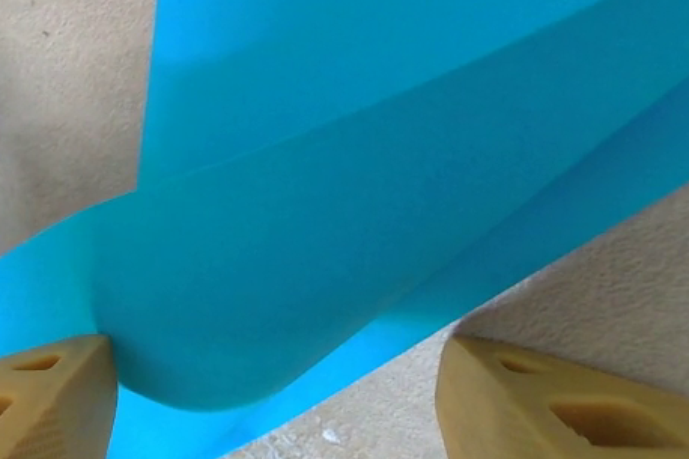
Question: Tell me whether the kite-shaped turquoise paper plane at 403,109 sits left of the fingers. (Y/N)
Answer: N.

